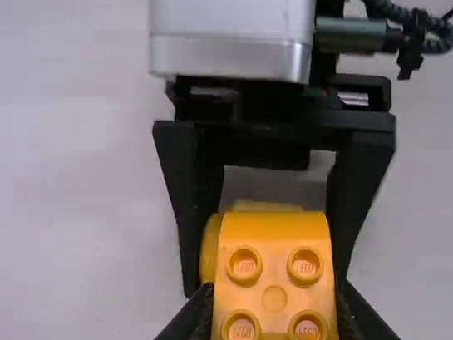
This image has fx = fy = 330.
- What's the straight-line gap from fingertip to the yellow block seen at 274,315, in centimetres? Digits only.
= 1.5
